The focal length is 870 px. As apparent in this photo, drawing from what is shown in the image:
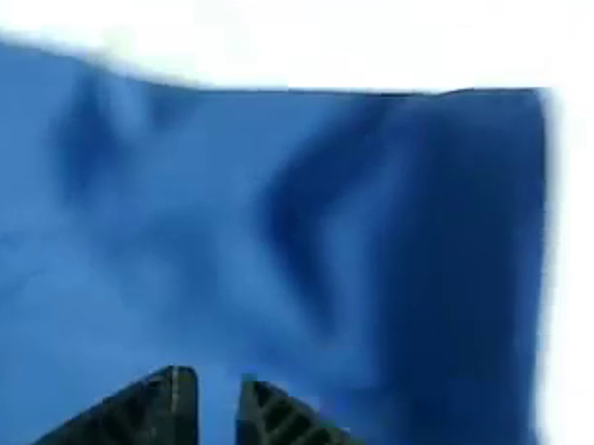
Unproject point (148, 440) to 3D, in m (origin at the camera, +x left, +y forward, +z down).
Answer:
(0.019, 0.111, 0.028)

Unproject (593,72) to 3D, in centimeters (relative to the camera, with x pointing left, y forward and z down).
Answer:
(-11.5, 35.3, -5.8)

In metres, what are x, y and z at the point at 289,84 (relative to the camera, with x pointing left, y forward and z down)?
(0.003, 0.294, -0.046)

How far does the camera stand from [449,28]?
328mm

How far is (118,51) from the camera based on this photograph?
0.889 ft

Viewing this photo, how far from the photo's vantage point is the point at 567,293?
12.78 inches

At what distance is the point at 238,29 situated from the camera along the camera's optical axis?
29.1cm

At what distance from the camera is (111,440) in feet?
0.36

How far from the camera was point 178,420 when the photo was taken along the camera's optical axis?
12.1 centimetres

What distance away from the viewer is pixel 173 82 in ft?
0.85

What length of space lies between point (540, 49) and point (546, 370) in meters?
0.12

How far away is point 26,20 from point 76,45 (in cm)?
1.6

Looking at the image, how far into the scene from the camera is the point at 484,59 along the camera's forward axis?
13.07 inches

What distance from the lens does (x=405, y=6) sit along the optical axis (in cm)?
32.2
